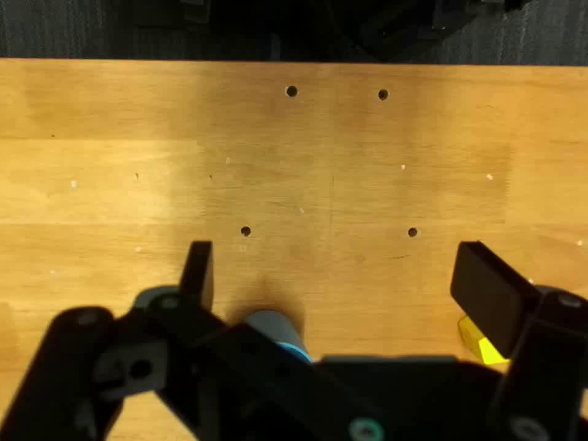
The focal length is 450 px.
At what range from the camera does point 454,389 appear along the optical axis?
9.0 cm

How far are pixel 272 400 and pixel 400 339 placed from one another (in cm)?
41.4

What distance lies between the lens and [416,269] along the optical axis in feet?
1.479

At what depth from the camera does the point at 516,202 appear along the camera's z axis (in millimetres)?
446

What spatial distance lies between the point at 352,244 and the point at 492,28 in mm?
1100

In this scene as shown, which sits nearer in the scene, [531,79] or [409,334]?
[531,79]

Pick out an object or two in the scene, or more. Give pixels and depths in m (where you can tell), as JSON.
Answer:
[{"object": "cup", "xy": [271, 324], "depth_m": 0.416}, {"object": "yellow block", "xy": [472, 337]}]

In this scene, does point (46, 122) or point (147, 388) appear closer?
point (147, 388)

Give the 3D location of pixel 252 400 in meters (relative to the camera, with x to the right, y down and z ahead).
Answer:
(-0.008, 0.033, 0.081)

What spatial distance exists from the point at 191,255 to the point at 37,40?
1.253 metres

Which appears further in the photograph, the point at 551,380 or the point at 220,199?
the point at 220,199

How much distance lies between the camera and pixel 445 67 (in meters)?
0.412

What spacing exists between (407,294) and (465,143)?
0.154 meters

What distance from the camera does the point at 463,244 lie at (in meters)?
0.163

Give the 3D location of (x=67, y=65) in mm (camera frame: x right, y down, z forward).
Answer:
(-195, -134, 373)

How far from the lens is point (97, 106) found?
1.257 feet

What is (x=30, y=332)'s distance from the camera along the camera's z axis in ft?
1.387

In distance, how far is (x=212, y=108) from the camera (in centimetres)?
39.6
